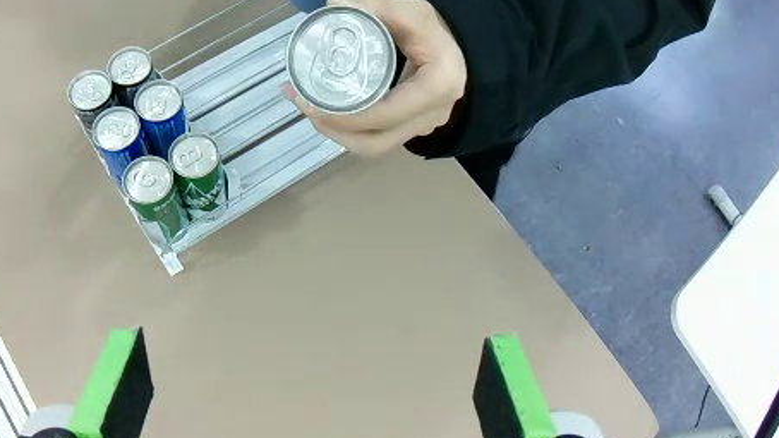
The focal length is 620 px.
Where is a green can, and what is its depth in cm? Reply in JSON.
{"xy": [150, 189], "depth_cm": 59.5}
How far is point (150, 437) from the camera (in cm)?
62.6
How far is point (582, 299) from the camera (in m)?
1.644
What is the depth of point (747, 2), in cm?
217.7
